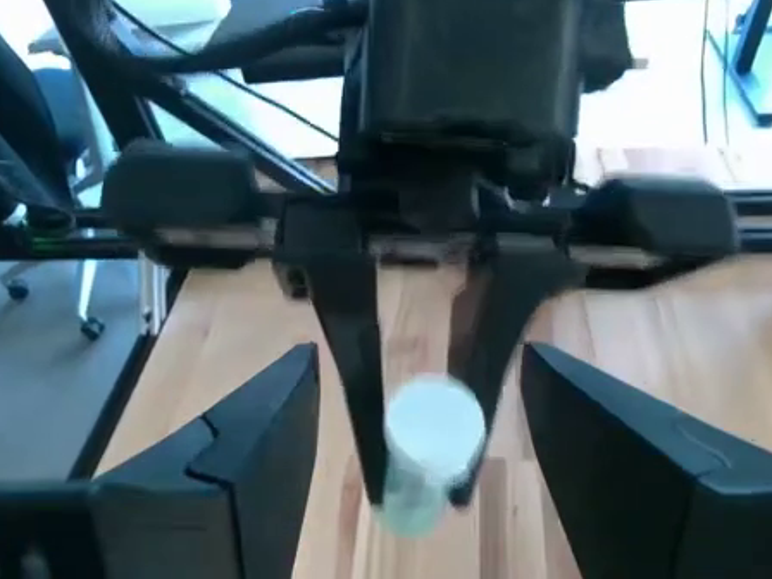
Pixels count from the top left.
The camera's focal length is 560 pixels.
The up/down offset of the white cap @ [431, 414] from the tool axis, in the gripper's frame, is 3 centimetres down.
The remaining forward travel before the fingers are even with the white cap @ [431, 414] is 3 centimetres.
